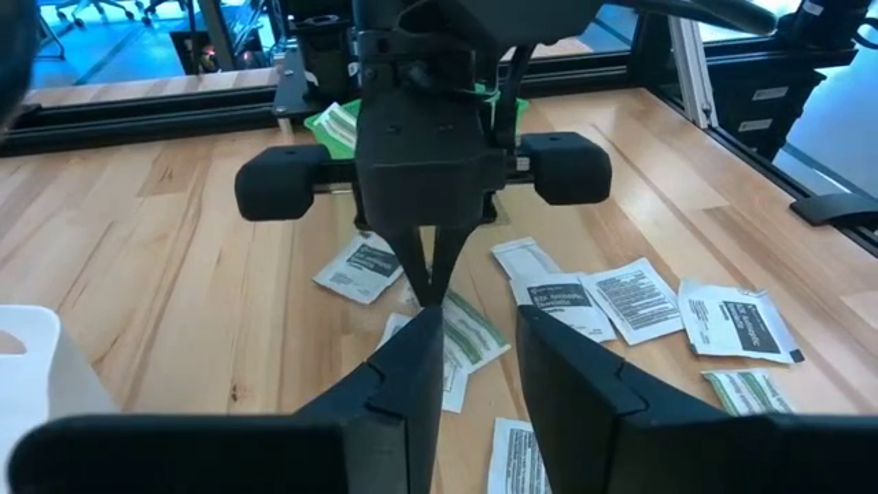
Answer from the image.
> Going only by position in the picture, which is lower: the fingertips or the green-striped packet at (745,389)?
The green-striped packet at (745,389) is lower in the picture.
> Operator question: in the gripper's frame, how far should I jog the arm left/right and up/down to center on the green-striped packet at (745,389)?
You'd move 15.2 cm right and 9.4 cm down.
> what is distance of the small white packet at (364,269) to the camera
Roughly 31.3 cm from the viewpoint.
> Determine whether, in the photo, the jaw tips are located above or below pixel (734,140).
In the photo, the jaw tips are below pixel (734,140).
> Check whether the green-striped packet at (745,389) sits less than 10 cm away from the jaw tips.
no
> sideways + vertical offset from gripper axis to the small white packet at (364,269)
Go 6.6 cm left and 6.4 cm down.
